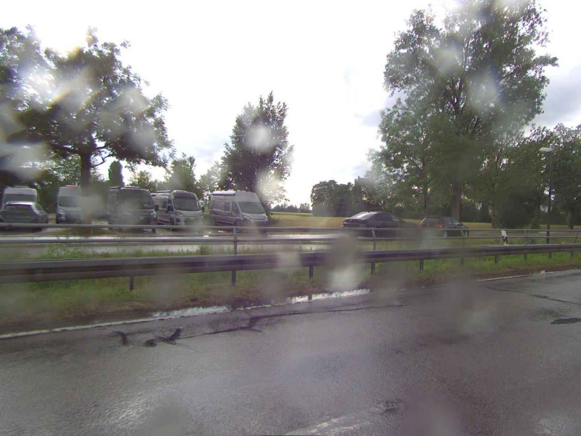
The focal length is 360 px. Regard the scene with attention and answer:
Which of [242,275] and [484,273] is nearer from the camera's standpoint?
[242,275]

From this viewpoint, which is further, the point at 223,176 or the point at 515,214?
the point at 515,214

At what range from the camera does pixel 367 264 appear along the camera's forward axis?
10.5 m

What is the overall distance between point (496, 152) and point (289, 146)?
83.0 feet

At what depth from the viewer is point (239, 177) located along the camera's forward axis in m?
35.8

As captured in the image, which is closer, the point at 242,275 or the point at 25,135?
the point at 242,275

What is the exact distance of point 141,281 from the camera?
290 inches

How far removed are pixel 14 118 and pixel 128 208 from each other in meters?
6.32

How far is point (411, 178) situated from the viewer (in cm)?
3153

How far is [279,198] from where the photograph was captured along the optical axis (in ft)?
120

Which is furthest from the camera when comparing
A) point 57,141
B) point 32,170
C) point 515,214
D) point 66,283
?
point 515,214

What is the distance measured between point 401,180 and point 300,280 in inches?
1049

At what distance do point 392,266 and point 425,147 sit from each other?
24.4 m

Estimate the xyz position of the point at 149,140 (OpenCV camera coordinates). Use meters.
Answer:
(-6.92, -3.65, 17.53)

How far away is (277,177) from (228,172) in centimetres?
493

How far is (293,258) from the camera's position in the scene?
7.91 metres

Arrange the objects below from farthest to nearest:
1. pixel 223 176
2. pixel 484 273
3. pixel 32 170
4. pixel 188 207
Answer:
pixel 32 170
pixel 223 176
pixel 188 207
pixel 484 273

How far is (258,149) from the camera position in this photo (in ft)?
115

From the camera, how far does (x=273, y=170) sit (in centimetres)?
3561

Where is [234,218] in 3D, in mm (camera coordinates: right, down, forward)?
(-3644, 22, 23403)

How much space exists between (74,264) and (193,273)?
8.52 feet

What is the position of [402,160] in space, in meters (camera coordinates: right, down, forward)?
(10.33, -5.14, 33.14)

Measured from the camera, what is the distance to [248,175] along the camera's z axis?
35961mm
